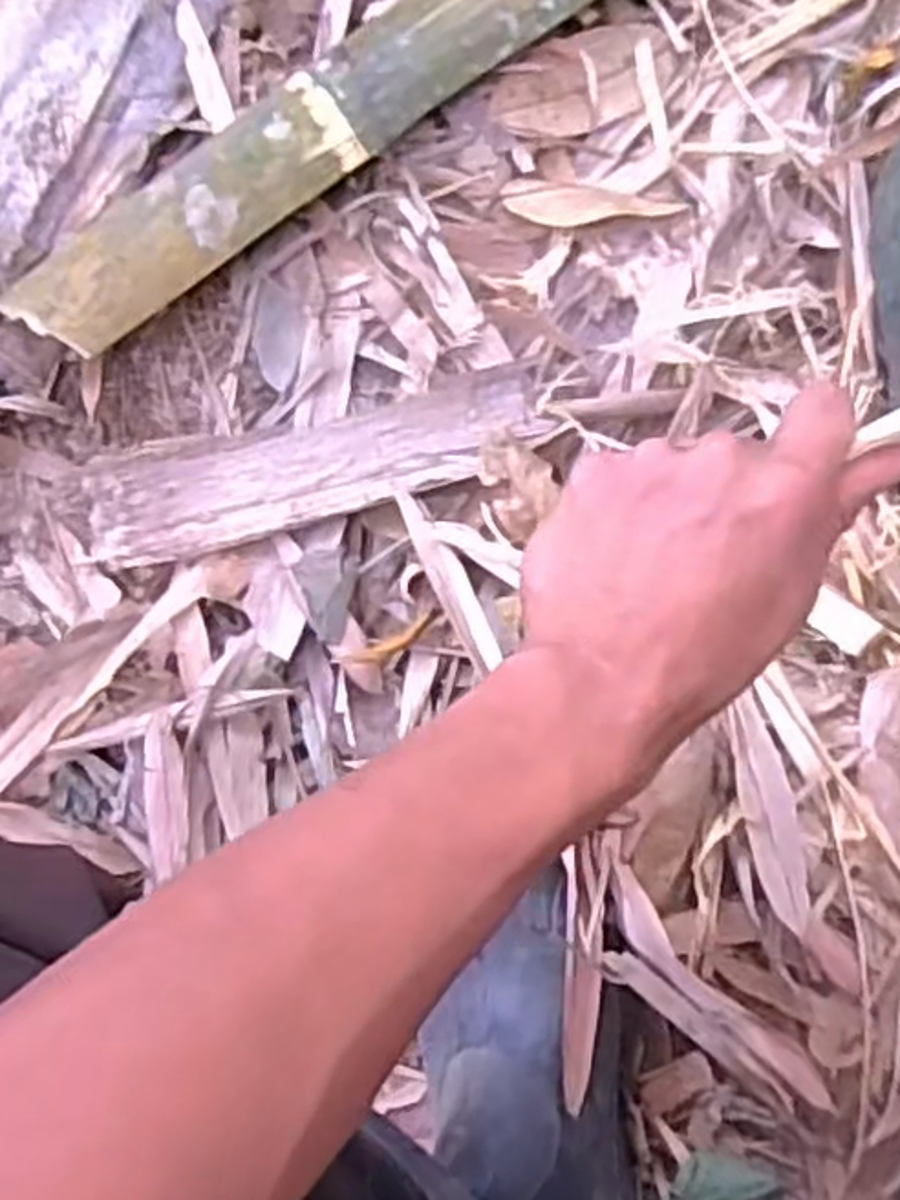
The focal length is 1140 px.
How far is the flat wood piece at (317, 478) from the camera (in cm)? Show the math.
Edges: (87, 527), (548, 421)
Actual span ≈ 27.4 cm
Span in pixels = √((548 - 87)² + (527 - 421)²) = 473 px
Depth = focal length × actual span / span in pixels = 1140 × 27.4 / 473 = 66.0 cm
